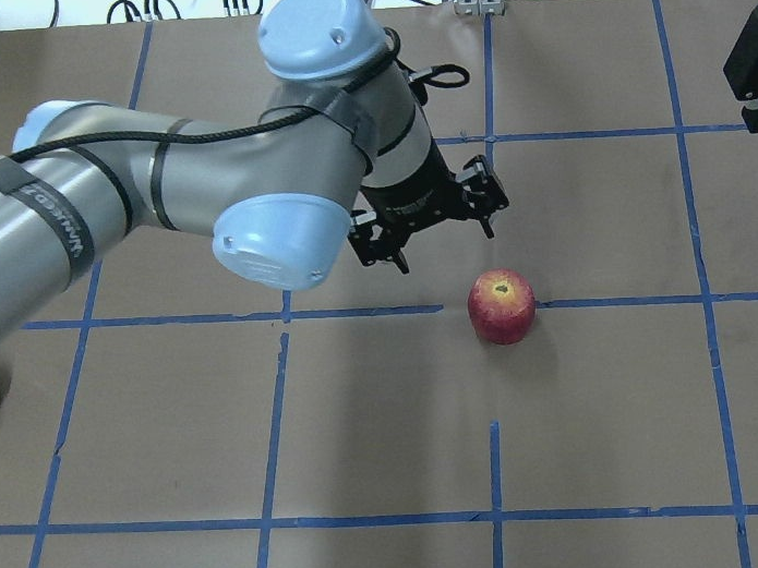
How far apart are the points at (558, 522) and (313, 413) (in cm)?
29.0
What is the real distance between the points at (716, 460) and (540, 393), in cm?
19.7
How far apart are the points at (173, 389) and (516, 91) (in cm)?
56.9
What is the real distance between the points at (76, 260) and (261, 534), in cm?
44.1
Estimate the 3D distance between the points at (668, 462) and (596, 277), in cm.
22.9
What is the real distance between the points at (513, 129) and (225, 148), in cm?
57.0
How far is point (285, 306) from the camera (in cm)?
90.1
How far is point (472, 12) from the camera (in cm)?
105.2
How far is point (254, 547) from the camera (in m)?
0.786
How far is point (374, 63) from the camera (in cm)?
50.0
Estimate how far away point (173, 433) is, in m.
0.838
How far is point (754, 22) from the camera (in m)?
0.474
